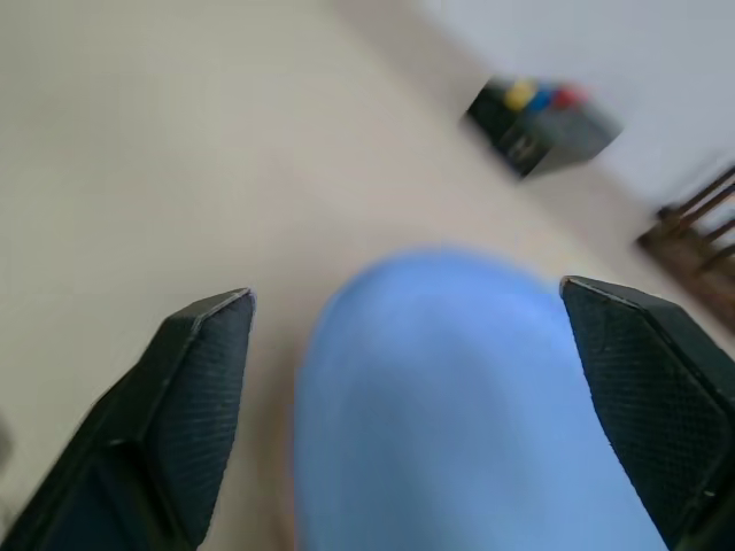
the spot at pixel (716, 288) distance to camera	382 millimetres
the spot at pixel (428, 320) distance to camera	201 millimetres
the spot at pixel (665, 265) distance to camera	396 millimetres
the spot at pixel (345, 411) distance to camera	149 millimetres
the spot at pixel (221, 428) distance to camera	78 millimetres
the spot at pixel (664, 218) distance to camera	465 millimetres
